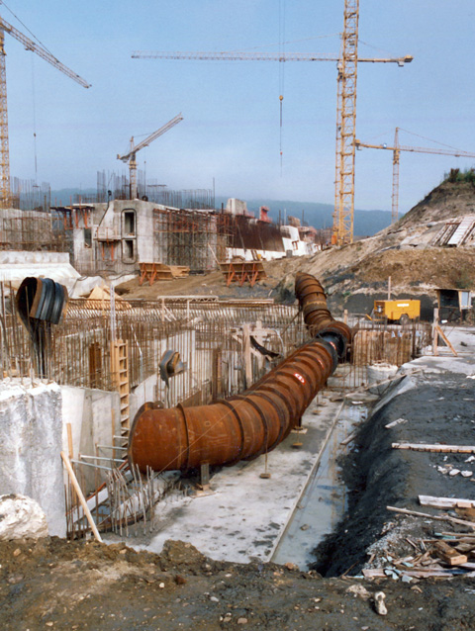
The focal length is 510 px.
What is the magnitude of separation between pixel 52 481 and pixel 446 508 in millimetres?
5325

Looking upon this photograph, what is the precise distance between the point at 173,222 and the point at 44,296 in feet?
139

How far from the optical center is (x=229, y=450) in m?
9.41

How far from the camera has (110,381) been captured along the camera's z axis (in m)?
12.3

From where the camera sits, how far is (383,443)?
11.0 metres

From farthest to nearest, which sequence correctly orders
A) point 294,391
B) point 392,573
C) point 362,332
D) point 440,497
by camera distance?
point 362,332 → point 294,391 → point 440,497 → point 392,573

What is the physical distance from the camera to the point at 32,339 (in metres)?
6.56

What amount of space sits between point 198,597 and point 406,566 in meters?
2.52

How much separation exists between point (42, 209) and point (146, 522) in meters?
45.1

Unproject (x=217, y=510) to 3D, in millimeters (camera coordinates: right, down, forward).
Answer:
(-382, 3676, 9648)

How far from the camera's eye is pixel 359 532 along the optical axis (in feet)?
24.9

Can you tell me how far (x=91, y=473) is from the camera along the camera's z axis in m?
10.9

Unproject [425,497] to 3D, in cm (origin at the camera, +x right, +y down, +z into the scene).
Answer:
(275, 268, 752)

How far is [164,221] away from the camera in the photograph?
47469 mm

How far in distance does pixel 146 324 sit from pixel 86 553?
977 centimetres

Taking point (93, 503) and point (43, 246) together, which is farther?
point (43, 246)

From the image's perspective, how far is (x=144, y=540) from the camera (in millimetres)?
8555

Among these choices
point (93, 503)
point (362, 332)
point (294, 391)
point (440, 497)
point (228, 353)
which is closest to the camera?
point (440, 497)

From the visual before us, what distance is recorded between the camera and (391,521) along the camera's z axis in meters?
7.09

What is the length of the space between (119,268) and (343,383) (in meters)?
33.6

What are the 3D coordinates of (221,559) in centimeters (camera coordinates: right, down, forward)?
(-25, 377, 793)

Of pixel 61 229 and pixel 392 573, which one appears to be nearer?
pixel 392 573

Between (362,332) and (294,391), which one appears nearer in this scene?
(294,391)
